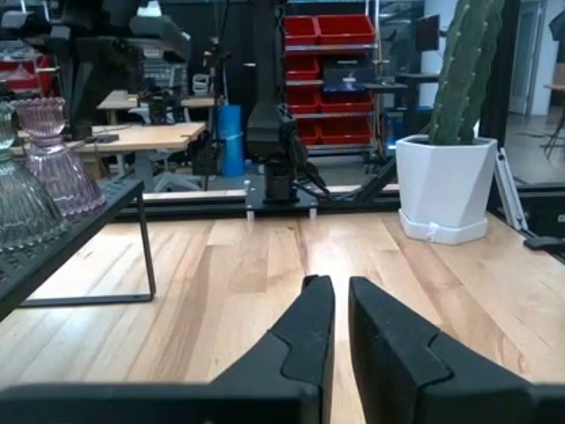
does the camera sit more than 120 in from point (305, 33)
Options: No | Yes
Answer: Yes
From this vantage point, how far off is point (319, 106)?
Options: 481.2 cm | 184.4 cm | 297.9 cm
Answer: 481.2 cm
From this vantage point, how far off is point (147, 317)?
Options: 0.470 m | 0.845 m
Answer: 0.470 m
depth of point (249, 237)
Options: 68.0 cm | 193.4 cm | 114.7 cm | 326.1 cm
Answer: 68.0 cm
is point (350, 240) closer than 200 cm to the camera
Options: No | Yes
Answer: Yes
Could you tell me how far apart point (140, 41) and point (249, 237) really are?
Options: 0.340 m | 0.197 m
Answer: 0.340 m
